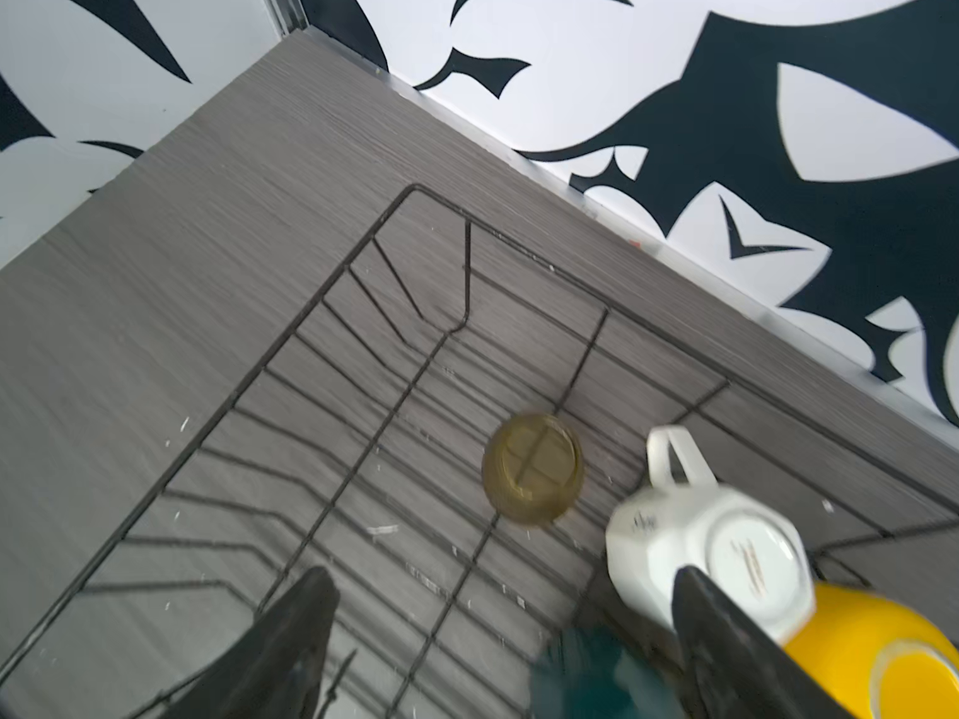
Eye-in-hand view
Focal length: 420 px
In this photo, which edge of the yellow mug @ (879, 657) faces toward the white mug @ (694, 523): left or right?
left
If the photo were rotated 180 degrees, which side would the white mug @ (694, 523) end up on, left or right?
left
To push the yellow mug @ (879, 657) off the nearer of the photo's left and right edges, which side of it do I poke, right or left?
left
